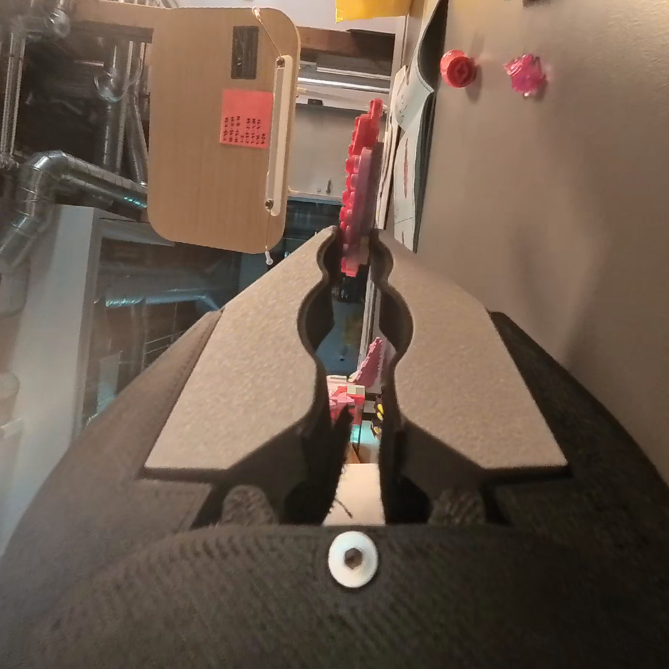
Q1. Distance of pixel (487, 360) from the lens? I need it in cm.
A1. 8.3 cm

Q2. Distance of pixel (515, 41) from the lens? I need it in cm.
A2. 15.0 cm

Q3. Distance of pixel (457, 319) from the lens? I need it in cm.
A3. 9.3 cm

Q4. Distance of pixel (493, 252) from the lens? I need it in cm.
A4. 16.3 cm

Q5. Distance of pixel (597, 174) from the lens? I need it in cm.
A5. 9.7 cm

